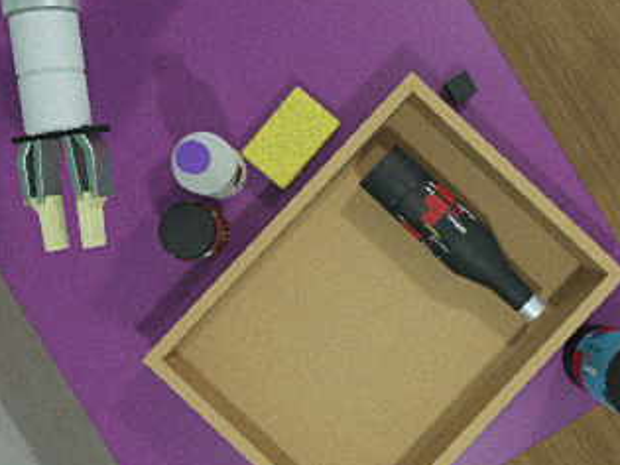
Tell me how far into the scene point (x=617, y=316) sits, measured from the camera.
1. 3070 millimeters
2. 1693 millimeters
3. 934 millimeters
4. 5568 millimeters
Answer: 3.
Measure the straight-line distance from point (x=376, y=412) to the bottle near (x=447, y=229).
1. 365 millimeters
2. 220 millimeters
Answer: 2.
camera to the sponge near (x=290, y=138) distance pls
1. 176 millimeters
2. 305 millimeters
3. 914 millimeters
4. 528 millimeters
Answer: 3.
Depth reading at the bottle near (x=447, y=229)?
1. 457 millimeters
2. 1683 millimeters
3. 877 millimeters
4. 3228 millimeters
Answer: 3.
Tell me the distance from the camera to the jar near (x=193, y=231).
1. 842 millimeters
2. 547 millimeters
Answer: 1.
